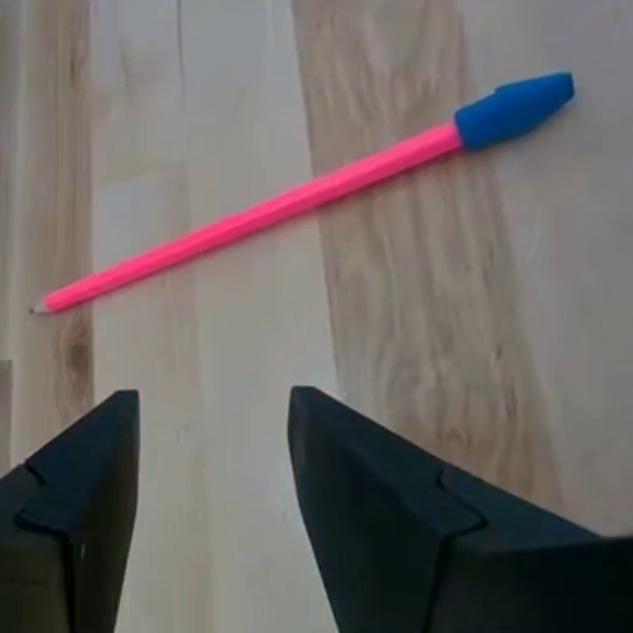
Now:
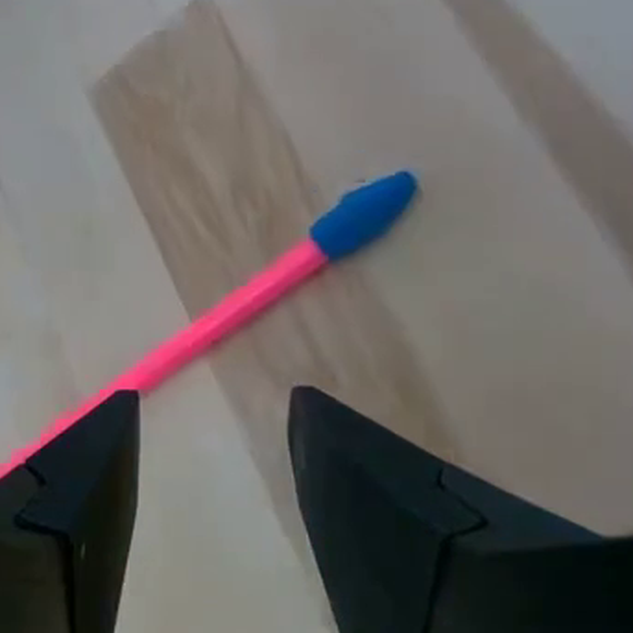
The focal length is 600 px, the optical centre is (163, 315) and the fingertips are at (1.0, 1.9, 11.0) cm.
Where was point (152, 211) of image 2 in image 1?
[310, 80]
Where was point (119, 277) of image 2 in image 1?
[259, 133]
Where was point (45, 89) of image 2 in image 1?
out of view
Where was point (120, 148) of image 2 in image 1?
[300, 21]
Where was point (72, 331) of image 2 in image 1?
[202, 173]
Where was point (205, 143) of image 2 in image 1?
[382, 28]
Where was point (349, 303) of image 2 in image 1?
[468, 190]
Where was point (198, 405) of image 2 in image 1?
[294, 256]
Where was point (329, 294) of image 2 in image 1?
[452, 179]
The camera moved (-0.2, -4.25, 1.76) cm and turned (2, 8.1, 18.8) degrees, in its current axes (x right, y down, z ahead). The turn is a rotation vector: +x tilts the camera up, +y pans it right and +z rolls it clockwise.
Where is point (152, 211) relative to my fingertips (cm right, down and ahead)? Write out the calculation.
In image 1: (310, 80)
Lens distortion: small
With the camera's turn undone = (310, 80) rotated by (-2, -8.1, -18.8) degrees = (146, 87)
Shift in y = 87 - 211 = -124 px
Pixels from centre = 87 - 315 = -228 px
Depth = (focal length · move down - pixels from centre · move ahead) / shift = (600 · (-4.25) - (-228) · 1.76) / (-124) = (-2550 - (-401.28)) / (-124) = -2148.72 / (-124) = 17.3 cm
Right of the camera = (x - centre x) · depth / focal length = (152 - 163) · 17.3 / 600 = -0.3 cm
Down from the camera = (y - centre y) · depth / focal length = (211 - 315) · 17.3 / 600 = -3.0 cm
Offset = (right, down, depth) - fingertips = (-0.3, -3.0, 17.3) - (1.0, 1.9, 11.0) = (-1.3, -4.9, 6.3) cm
Between the fingers? no
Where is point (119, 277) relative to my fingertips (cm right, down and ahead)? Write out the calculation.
In image 1: (259, 133)
Lens distortion: small
With the camera's turn undone = (259, 133) rotated by (-2, -8.1, -18.8) degrees = (115, 149)
Shift in y = 149 - 277 = -128 px
Pixels from centre = 149 - 315 = -166 px
Depth = (focal length · move down - pixels from centre · move ahead) / shift = (600 · (-4.25) - (-166) · 1.76) / (-128) = (-2550 - (-292.16)) / (-128) = -2257.84 / (-128) = 17.6 cm
Right of the camera = (x - centre x) · depth / focal length = (119 - 163) · 17.6 / 600 = -1.3 cm
Down from the camera = (y - centre y) · depth / focal length = (277 - 315) · 17.6 / 600 = -1.1 cm
Offset = (right, down, depth) - fingertips = (-1.3, -1.1, 17.6) - (1.0, 1.9, 11.0) = (-2.3, -3.0, 6.6) cm
Between the fingers? no
